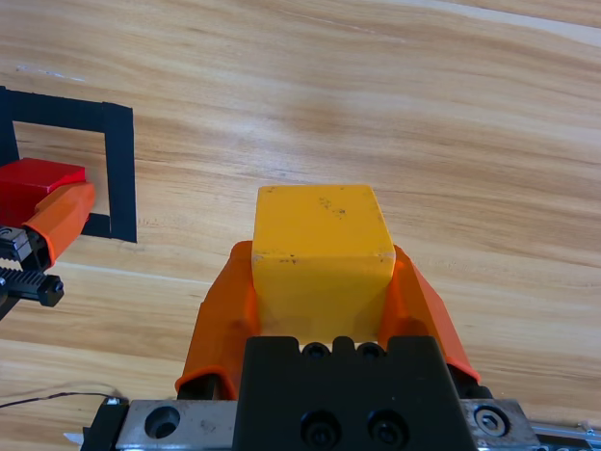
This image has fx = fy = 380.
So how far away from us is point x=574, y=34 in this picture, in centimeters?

22.9 cm

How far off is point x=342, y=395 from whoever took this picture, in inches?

2.8 in

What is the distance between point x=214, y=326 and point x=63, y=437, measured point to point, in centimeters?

41.6 cm

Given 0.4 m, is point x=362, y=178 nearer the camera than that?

Yes

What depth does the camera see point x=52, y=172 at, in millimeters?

239 mm

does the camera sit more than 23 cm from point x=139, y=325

Yes

